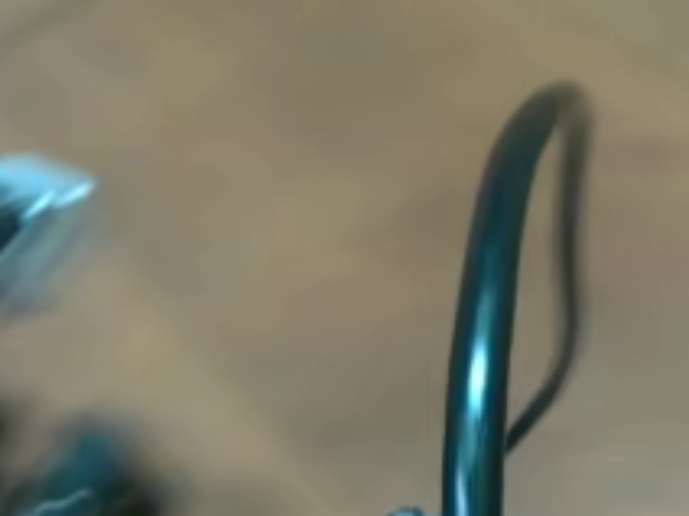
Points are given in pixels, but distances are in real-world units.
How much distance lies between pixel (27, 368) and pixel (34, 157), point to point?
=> 7.7 inches
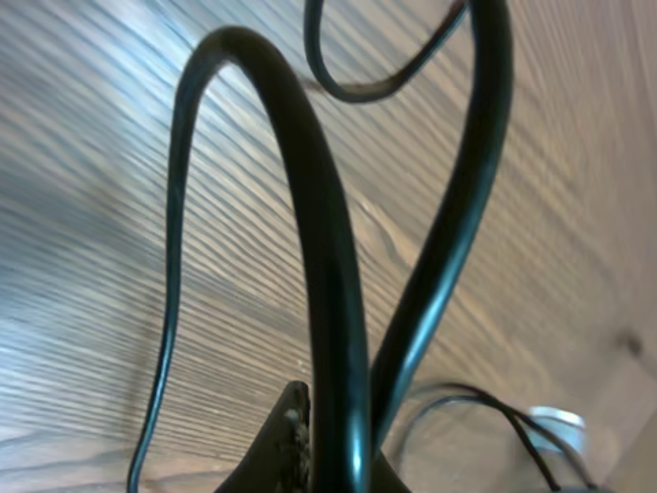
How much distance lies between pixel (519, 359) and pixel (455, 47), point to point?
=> 11.8 inches
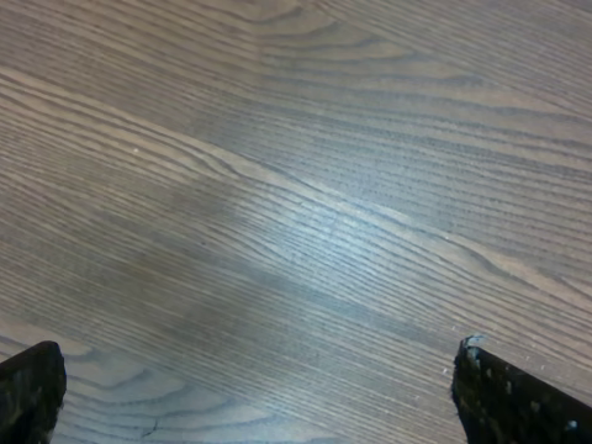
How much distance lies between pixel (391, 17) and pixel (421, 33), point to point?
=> 1.0 inches
